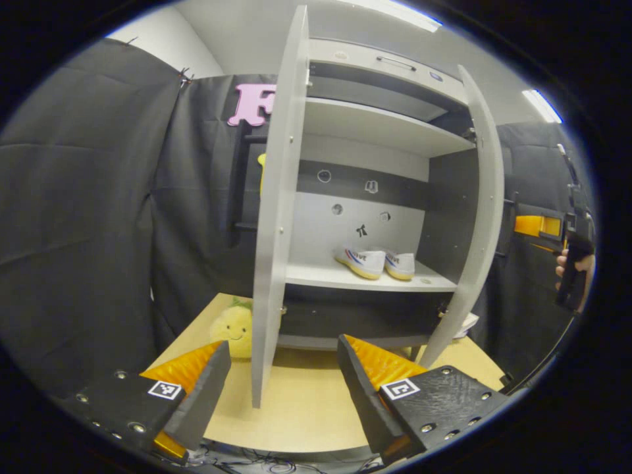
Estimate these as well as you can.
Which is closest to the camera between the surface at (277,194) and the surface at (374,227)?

The surface at (277,194)

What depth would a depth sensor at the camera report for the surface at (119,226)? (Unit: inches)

22.1 inches

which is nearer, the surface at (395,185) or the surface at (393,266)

The surface at (393,266)

